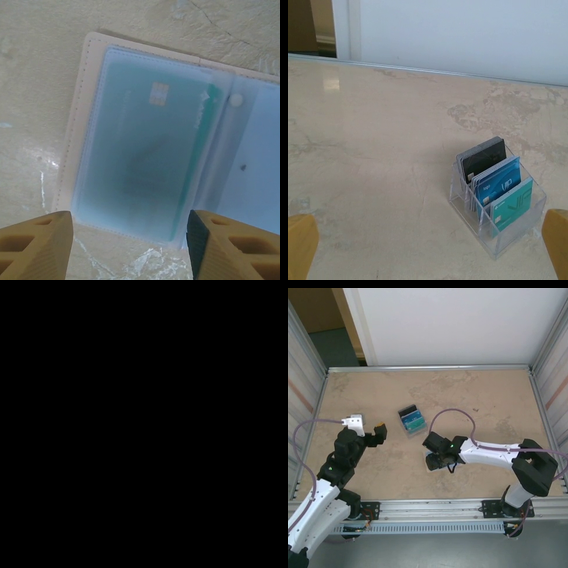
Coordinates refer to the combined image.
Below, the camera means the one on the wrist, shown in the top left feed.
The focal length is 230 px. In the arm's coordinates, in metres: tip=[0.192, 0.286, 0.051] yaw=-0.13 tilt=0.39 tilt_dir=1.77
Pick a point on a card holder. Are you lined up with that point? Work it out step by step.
Card holder: at (277, 163)
Where the gripper would land: (140, 193)
Offset right in the picture: about 0.069 m
Offset up in the picture: about 0.020 m
Picture right, in the arm's axes = (cos(yaw), sin(yaw)) = (cos(-0.13), sin(-0.13)) = (0.992, -0.130)
Picture up, in the arm's axes = (-sin(yaw), cos(yaw)) = (0.130, 0.992)
Move = offset right * picture right + offset up * picture up = 0.069 * (0.992, -0.130) + 0.020 * (0.130, 0.992) = (0.071, 0.011) m
Goal = tip + move = (0.192, 0.286) + (0.071, 0.011) = (0.263, 0.297) m
Distance to move = sqrt(0.071^2 + 0.011^2) = 0.072 m
Lined up (within 0.02 m)? 0.072 >= 0.02, so no
